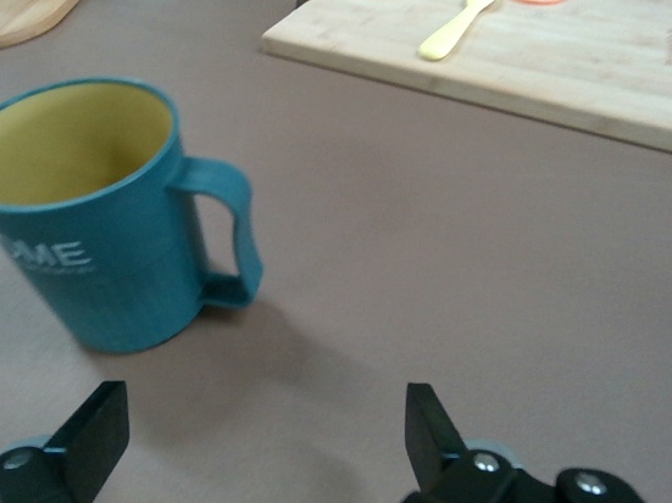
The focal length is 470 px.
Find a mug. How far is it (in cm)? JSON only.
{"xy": [75, 171], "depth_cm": 22.5}
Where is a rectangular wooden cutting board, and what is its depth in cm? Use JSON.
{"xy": [589, 62], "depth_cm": 35.1}
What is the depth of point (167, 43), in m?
0.438
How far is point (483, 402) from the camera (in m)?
0.195
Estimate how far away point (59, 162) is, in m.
0.217
